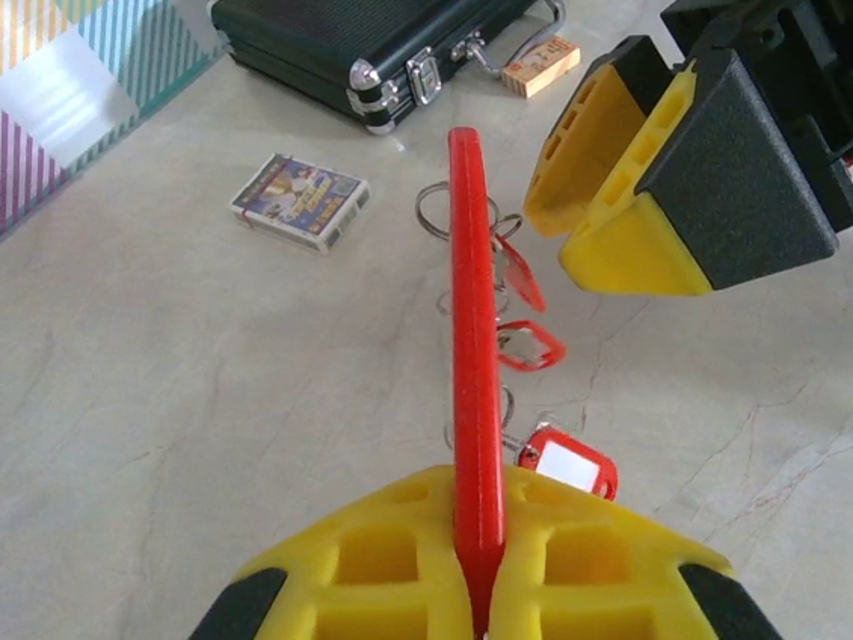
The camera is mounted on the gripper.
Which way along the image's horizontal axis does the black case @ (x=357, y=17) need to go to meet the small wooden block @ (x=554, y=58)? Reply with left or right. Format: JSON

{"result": "right"}

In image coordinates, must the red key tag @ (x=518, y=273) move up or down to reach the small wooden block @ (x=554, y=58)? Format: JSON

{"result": "up"}

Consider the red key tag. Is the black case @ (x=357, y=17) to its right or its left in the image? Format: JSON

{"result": "left"}

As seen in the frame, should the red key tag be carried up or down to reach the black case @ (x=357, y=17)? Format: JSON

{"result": "up"}

